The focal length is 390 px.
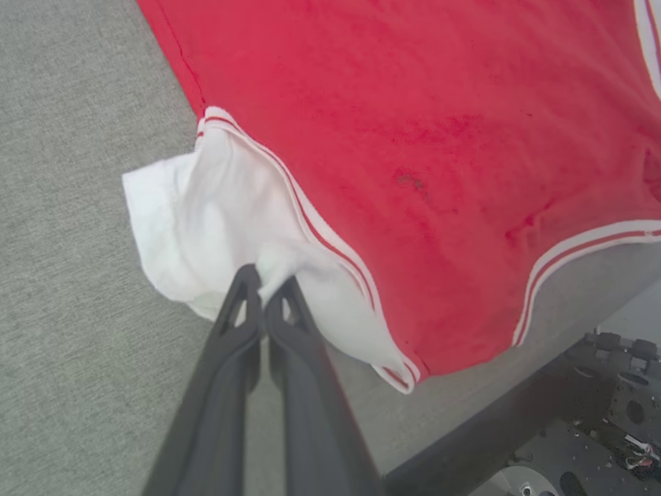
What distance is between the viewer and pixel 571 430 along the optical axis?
1.545 ft

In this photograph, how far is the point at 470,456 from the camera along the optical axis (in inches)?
17.62

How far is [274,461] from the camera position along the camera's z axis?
0.18m

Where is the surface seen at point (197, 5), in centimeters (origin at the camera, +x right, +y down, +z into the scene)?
(-7.5, -13.9, 21.0)

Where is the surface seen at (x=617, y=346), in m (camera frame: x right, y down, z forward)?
(0.346, 0.119, 0.498)

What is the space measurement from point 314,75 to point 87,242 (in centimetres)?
14.9

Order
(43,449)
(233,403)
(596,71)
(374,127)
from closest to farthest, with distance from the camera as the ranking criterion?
(233,403)
(43,449)
(374,127)
(596,71)

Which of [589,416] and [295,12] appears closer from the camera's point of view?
[295,12]

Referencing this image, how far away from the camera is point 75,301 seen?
6.27 inches

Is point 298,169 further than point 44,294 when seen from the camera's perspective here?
Yes

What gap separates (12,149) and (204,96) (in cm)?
9.7

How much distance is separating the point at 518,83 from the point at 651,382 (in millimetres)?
417

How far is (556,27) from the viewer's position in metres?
0.27

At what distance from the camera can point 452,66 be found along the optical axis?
0.24 metres

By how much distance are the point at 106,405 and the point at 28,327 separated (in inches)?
1.93

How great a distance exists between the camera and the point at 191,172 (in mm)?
169

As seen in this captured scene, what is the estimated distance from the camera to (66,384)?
0.501ft
